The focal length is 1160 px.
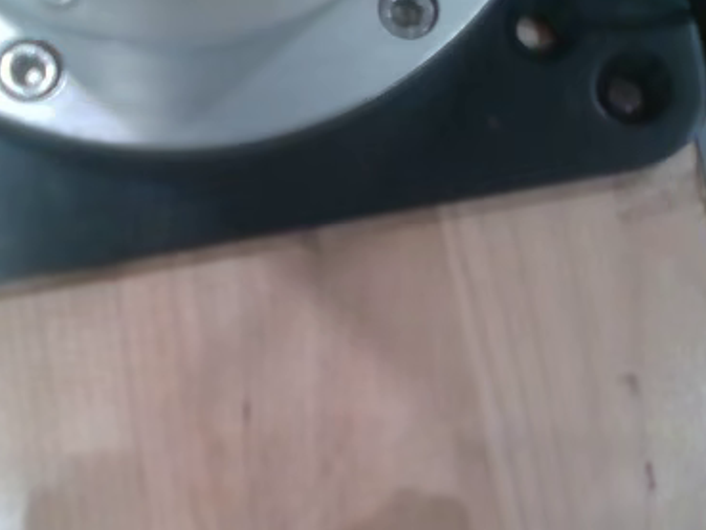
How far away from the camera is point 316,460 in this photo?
0.569 ft

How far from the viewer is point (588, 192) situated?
17.9 cm

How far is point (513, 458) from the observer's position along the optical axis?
17.5 cm

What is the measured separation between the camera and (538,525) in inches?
6.87

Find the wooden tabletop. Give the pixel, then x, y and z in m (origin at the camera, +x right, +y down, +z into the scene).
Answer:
[326, 391], at (-0.004, 0.019, 0.174)

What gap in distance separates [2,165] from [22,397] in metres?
0.035

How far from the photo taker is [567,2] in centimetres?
17.0

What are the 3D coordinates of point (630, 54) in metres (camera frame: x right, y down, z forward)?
(0.041, -0.031, 0.172)

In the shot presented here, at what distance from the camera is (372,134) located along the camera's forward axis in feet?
0.528

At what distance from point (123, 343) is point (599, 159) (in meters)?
0.075

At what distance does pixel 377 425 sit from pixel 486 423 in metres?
0.016

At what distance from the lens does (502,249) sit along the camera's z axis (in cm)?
17.7

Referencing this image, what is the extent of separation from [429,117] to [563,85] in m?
0.023

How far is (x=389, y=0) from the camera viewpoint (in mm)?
144

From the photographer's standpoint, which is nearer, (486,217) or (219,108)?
(219,108)

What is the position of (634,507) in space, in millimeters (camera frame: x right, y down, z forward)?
(42, 36, 175)
